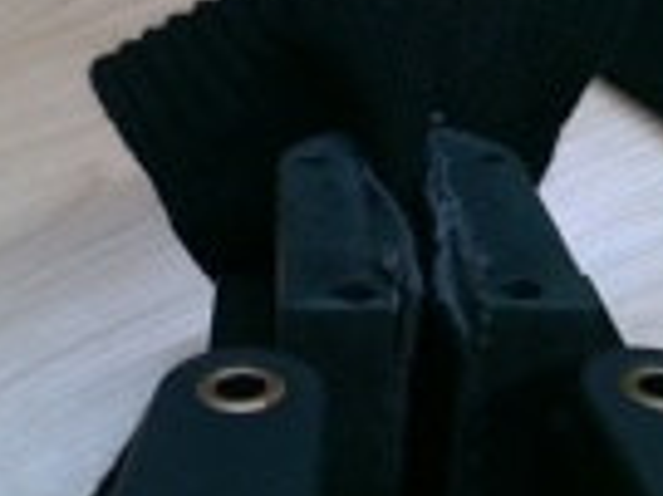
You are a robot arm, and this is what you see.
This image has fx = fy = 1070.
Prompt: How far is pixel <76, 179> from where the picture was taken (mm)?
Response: 253 mm

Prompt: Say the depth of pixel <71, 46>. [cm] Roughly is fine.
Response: 27 cm

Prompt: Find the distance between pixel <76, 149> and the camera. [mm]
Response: 258 mm

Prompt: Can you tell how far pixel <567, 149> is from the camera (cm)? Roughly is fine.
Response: 27 cm

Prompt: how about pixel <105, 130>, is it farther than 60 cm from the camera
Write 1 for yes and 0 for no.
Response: 0

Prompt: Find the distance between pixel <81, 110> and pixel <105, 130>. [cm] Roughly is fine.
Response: 1 cm

